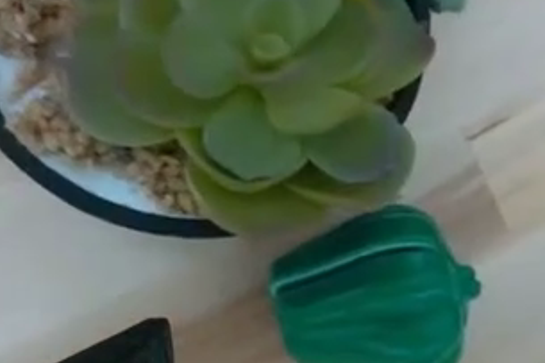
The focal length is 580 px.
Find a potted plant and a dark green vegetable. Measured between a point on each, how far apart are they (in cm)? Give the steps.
Potted plant: pixel (238, 75), depth: about 10.2 cm
Dark green vegetable: pixel (374, 292), depth: about 15.1 cm
Offset in the image plane: about 5.1 cm
Depth offset = 15.1 - 10.2 = 4.9 cm
Straight-line distance = sqrt(offset in the image plane^2 + depth offset^2) = sqrt(5.1^2 + 4.9^2) = 7.1 cm
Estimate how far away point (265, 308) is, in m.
0.182
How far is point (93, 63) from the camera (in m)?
0.101
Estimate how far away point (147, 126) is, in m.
0.102
